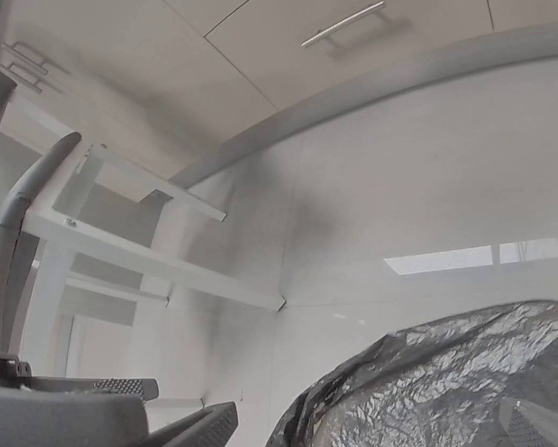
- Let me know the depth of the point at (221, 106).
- roughly 64.2 centimetres
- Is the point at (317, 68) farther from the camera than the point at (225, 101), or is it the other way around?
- the point at (225, 101)
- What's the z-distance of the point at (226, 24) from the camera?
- roughly 46.0 centimetres
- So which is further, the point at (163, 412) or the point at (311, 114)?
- the point at (311, 114)
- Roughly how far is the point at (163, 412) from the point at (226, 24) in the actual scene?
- roughly 74.4 centimetres
